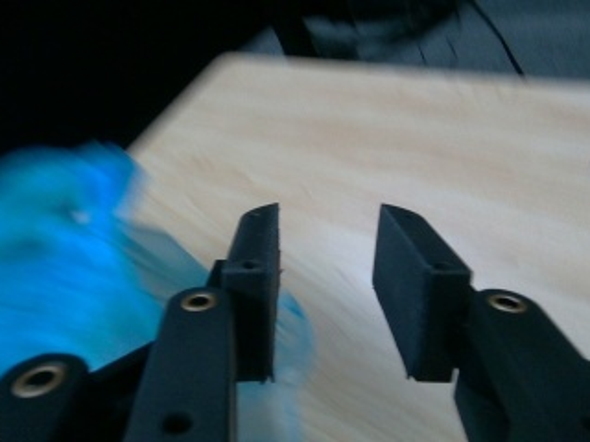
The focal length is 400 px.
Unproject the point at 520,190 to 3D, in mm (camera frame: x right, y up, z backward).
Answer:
(179, 24, -319)

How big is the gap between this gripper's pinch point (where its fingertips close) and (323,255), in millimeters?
243

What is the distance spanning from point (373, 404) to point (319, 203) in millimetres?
188

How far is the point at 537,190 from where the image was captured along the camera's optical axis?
31.3 cm

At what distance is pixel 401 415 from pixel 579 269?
0.502 feet

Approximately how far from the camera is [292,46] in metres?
1.58

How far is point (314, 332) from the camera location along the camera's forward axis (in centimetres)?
31.4

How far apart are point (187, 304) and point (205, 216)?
384 mm

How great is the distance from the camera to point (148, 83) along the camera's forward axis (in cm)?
128.3

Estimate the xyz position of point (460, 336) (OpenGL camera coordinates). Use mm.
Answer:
(30, -21, -74)

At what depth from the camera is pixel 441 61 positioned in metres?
1.43

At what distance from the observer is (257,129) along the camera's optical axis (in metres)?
0.50

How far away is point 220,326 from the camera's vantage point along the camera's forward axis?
0.209 ft

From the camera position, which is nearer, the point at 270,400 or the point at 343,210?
the point at 270,400

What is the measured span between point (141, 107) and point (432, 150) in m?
1.15

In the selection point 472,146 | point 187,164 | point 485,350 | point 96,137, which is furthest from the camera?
point 96,137

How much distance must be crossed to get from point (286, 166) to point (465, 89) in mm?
200

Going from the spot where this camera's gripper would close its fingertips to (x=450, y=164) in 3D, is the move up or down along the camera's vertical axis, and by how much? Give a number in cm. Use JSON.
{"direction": "up", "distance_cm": 5.7}

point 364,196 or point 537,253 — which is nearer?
point 537,253

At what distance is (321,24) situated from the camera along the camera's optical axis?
1685mm

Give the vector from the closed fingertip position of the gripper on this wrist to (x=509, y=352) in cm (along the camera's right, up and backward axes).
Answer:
(2.4, -1.2, 5.5)

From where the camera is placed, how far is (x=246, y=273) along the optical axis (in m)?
0.07

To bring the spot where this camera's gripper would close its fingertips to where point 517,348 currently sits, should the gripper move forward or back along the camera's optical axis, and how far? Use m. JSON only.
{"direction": "back", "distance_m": 0.055}

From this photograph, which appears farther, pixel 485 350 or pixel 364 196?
pixel 364 196

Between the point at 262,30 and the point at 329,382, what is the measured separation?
5.103ft

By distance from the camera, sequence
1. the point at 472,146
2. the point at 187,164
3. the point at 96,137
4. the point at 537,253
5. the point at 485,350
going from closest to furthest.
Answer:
the point at 485,350 < the point at 537,253 < the point at 472,146 < the point at 187,164 < the point at 96,137

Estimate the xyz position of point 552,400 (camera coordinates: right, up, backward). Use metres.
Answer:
(0.031, -0.022, -0.049)
